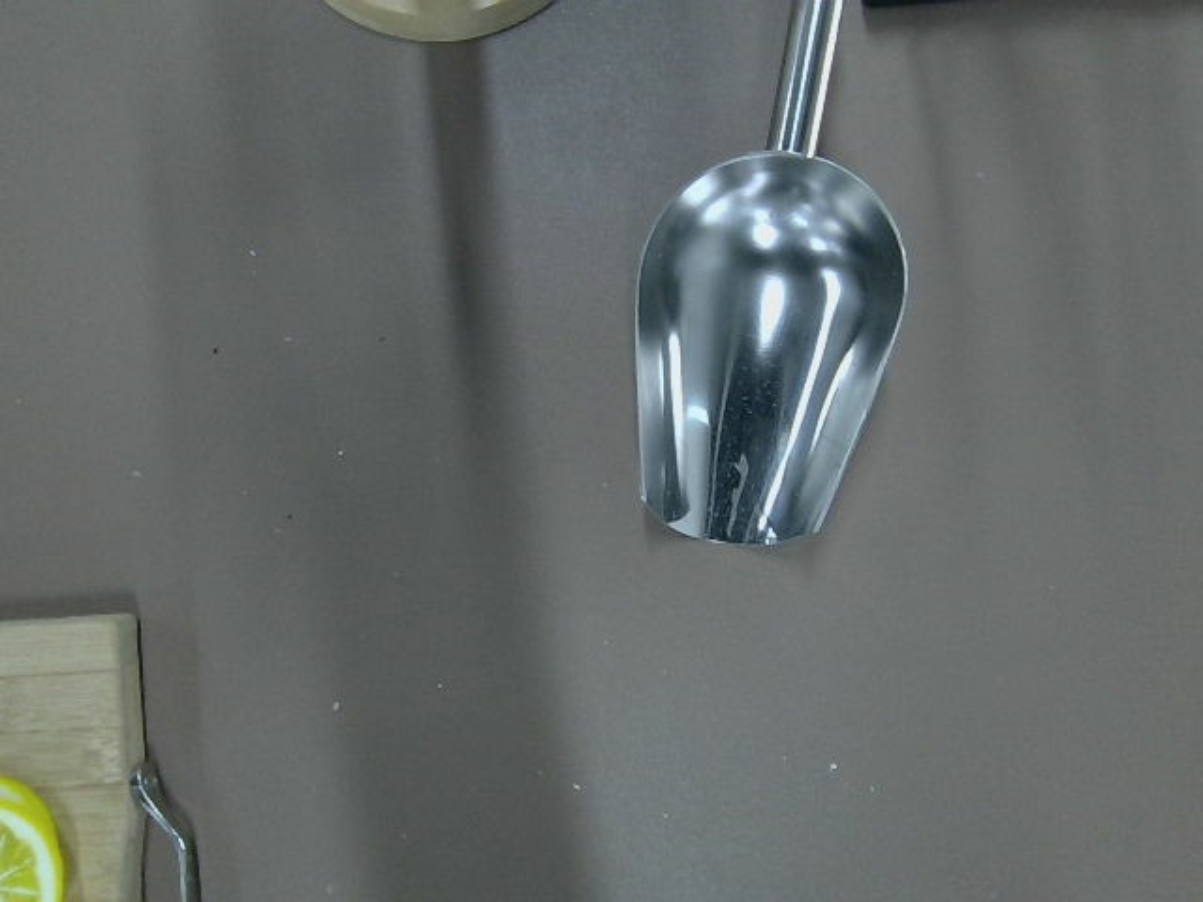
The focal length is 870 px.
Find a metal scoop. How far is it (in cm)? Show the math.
Pixel: (775, 262)
Endpoints: (641, 272), (905, 272)
Apparent size = 905 - 641 = 264 px
Physical size ≈ 9.6 cm
Distance = focal length · physical size / apparent size = 870 · 9.6 / 264 = 31.6 cm
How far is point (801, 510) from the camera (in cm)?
33.5
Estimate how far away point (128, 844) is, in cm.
34.2
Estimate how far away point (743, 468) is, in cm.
33.3
